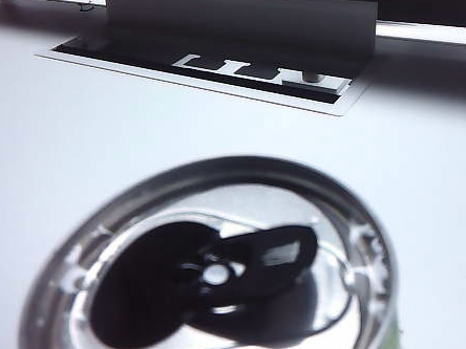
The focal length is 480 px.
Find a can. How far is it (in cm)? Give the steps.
Pixel: (237, 261)
Edge pixels: (47, 263), (394, 263)
Size in pixels = 394 - 47 = 347 px
True size ≈ 19.0 cm
Depth = focal length · true size / size in pixels = 480 · 19.0 / 347 = 26.3 cm
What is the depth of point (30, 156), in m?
0.372
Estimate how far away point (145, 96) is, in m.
0.437
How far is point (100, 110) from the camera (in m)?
0.424
